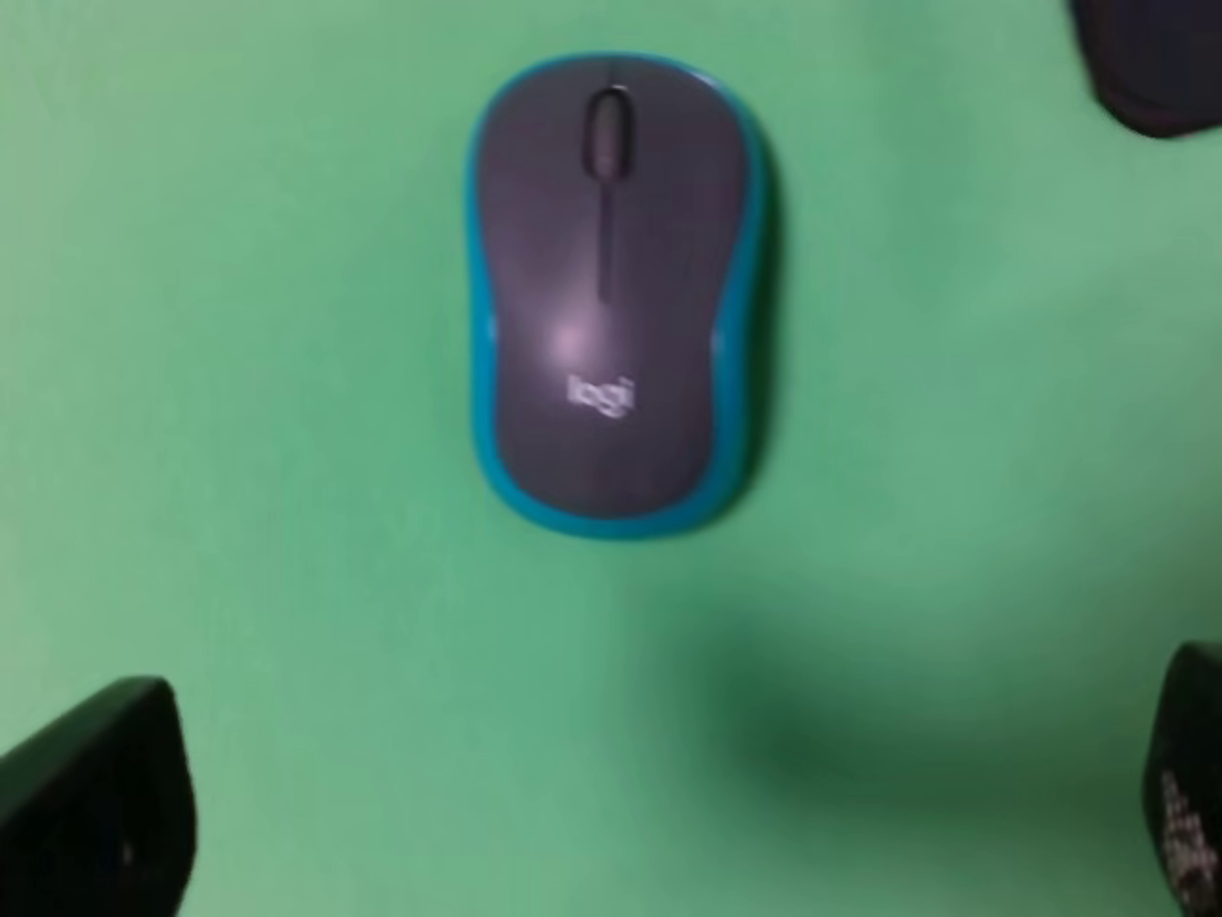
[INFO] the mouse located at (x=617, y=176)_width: 5cm
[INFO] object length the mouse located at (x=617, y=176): 10cm
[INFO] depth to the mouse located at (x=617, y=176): 22cm
